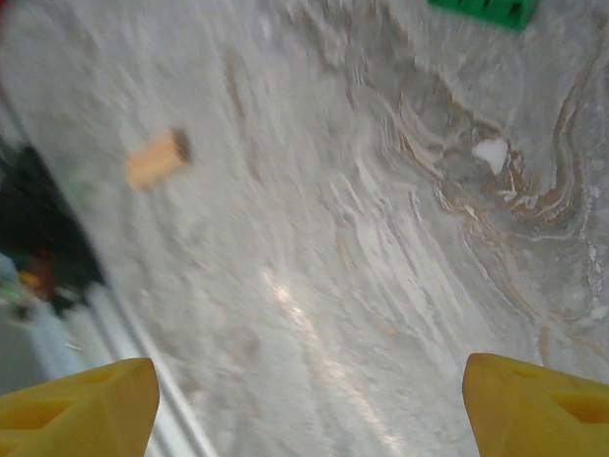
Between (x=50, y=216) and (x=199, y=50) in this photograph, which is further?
(x=50, y=216)

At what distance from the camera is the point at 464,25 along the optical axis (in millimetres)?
245

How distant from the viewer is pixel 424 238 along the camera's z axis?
0.245 meters

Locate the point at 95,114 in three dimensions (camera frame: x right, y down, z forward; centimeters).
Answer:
(-21.2, -11.5, 38.8)

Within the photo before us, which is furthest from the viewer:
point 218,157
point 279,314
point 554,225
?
point 218,157

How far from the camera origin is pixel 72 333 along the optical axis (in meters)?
0.374

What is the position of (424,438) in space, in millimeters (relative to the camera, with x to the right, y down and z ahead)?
(74, 130, 234)

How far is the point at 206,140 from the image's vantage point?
0.325 metres

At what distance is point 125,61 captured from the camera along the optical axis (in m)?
0.376

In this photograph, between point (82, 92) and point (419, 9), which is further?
point (82, 92)

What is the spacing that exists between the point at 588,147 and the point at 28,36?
56.6cm

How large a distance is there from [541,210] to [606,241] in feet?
0.115

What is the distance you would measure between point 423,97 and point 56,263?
0.365 m

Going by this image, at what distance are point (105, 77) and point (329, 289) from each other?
1.032 ft

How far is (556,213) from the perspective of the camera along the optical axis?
0.708 ft

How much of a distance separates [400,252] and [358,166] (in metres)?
0.066

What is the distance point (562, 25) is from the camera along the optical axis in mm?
223

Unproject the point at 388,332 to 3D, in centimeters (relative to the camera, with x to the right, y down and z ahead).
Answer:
(5.5, 6.7, 24.9)

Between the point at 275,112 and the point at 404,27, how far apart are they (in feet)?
0.359

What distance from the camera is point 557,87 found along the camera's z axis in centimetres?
22.1

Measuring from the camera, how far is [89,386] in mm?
75

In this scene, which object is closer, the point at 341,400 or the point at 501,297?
the point at 501,297

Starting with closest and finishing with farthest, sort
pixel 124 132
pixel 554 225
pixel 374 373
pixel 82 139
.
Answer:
pixel 554 225
pixel 374 373
pixel 124 132
pixel 82 139
